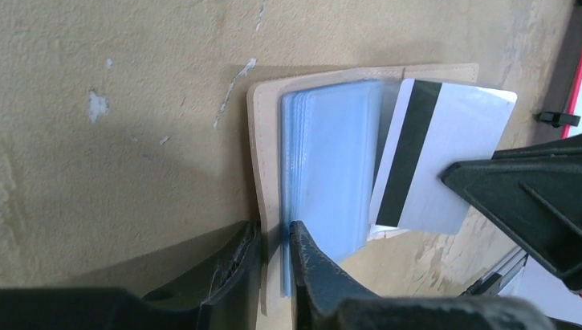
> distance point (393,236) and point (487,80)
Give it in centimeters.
16.3 centimeters
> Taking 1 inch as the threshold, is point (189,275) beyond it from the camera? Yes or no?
Yes
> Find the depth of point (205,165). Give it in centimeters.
12.8 centimeters
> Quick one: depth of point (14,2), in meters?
0.082 meters
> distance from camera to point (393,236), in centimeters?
25.2 centimeters
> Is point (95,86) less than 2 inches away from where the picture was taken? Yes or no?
No
